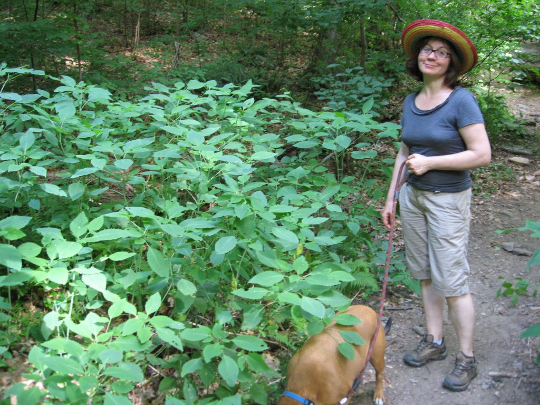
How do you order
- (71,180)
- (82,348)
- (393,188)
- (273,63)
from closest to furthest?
(82,348) → (393,188) → (71,180) → (273,63)

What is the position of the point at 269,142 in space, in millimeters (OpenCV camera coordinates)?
(-3, -593, 4473)

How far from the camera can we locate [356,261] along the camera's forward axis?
418cm

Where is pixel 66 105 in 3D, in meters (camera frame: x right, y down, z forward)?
(-1.72, -0.82, 3.80)

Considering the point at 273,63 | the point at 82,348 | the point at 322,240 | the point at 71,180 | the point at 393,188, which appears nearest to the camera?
the point at 82,348

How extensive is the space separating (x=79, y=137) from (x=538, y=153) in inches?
282

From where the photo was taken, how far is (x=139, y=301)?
321 cm

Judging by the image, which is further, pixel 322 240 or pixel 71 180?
pixel 71 180

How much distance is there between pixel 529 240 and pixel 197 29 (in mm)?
10419

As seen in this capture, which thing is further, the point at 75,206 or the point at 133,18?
the point at 133,18

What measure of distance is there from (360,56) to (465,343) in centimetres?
645

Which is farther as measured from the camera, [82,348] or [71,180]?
[71,180]

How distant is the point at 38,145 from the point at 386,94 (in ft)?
19.3

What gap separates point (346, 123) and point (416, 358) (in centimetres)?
209

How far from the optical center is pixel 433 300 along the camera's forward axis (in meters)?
3.46

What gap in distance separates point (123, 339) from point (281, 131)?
4.08 metres

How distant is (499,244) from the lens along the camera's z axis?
5305 millimetres

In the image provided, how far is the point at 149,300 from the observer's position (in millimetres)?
2545

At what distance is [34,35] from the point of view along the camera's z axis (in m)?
6.63

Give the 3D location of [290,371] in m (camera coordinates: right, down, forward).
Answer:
(0.12, 1.03, 2.76)

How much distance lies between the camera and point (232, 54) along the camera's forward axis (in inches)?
410

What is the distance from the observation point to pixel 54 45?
6746 millimetres

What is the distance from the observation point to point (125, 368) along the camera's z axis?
224 cm
